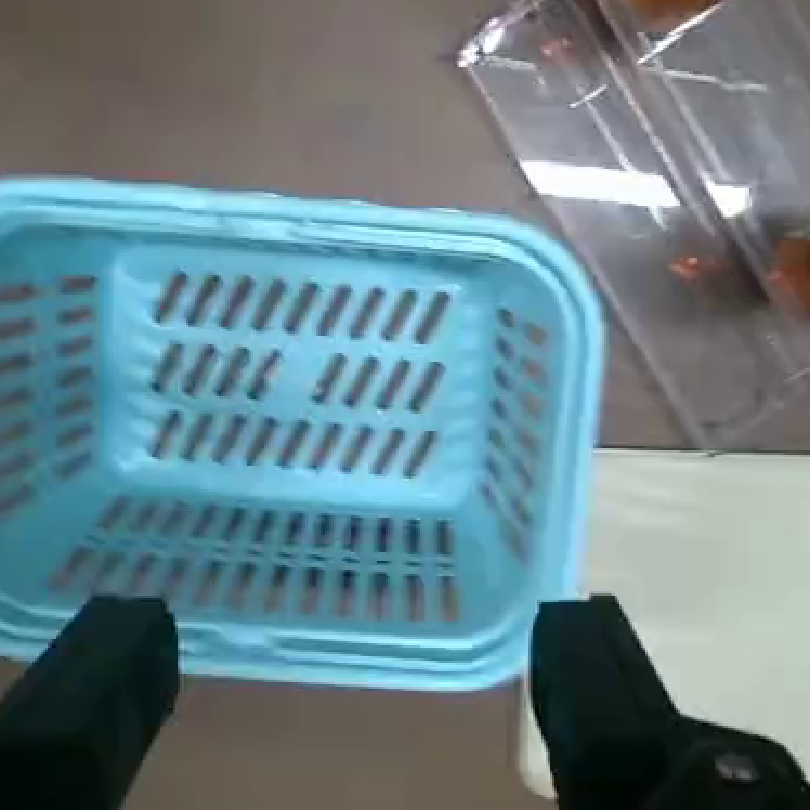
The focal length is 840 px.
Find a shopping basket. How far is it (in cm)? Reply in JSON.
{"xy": [254, 429], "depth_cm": 57.5}
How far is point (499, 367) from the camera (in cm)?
53.5
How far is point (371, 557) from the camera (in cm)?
50.5
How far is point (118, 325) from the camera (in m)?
0.560
